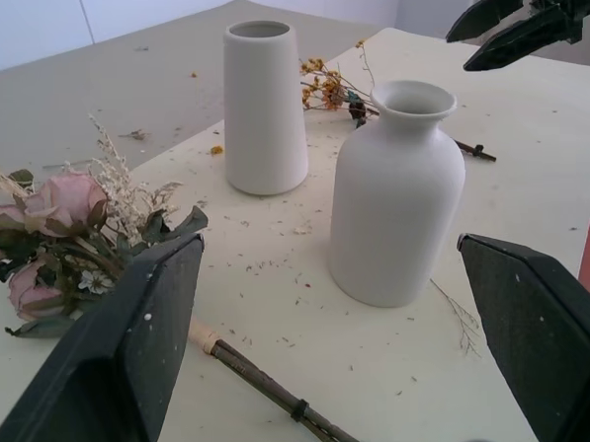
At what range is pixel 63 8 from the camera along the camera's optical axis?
0.618 metres

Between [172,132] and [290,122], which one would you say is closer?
[290,122]

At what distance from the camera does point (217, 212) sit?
34.1cm

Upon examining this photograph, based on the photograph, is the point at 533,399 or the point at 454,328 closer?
the point at 533,399

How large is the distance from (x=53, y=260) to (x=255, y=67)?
188mm

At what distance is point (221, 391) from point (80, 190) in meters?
0.144

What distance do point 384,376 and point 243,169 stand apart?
0.662 ft

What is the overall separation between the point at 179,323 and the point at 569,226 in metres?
0.362

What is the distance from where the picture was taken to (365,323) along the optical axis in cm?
25.9

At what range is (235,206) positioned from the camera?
348mm

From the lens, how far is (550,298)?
0.221ft

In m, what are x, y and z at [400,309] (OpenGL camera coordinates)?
(0.072, -0.061, -0.267)

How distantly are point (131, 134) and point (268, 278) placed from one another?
26.5 centimetres

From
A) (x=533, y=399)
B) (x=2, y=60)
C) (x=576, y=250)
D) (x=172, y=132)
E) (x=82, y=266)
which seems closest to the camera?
(x=533, y=399)

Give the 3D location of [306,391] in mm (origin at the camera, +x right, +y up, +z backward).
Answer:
(7, -99, -224)

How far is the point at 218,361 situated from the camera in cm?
23.8

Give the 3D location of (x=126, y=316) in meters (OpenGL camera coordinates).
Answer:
(-0.027, -0.016, -0.063)

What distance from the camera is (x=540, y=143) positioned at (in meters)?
0.437

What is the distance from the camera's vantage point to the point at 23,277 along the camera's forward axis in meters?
0.237

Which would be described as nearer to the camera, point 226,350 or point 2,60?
point 226,350

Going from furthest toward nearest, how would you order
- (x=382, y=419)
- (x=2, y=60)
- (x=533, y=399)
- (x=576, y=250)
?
(x=2, y=60), (x=576, y=250), (x=382, y=419), (x=533, y=399)

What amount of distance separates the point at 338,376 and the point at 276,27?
0.854 ft

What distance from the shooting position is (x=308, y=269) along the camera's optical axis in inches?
11.55
